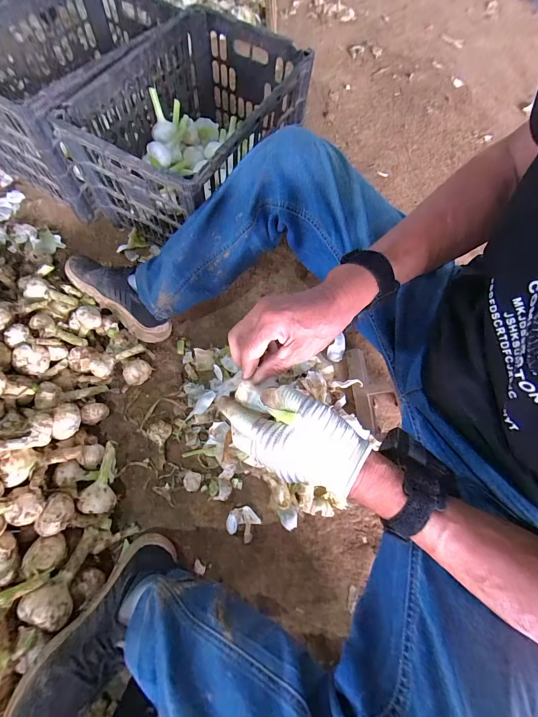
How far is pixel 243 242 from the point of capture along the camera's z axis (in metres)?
0.515

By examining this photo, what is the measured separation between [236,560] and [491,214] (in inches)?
24.14

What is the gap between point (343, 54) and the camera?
1067 millimetres

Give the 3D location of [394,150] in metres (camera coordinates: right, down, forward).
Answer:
(0.377, -0.635, 0.936)

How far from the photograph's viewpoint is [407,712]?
23.9cm

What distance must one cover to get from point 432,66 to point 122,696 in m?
1.792

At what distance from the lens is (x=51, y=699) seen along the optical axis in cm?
38.5

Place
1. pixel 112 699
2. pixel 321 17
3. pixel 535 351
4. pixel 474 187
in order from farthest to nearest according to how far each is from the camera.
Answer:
pixel 321 17 > pixel 112 699 > pixel 474 187 > pixel 535 351

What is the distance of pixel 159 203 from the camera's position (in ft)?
1.941

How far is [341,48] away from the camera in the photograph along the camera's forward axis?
1069 millimetres

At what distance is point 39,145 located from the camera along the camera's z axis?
1.924ft

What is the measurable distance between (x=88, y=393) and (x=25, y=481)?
0.580 ft

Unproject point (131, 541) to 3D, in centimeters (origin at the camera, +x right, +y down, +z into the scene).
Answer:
(-24.3, 31.9, 54.7)

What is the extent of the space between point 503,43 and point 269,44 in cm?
108.1

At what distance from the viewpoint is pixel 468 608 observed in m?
0.285

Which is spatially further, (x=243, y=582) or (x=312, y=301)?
(x=243, y=582)

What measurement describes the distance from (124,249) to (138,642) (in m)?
0.732

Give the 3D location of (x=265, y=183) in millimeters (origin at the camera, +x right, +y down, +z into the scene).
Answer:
(-8, -262, 453)

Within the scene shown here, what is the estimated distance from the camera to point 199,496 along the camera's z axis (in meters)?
0.581

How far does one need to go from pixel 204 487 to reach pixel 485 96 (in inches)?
57.38

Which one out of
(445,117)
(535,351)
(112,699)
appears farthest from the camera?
(445,117)

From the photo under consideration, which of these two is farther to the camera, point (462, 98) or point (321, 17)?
point (321, 17)
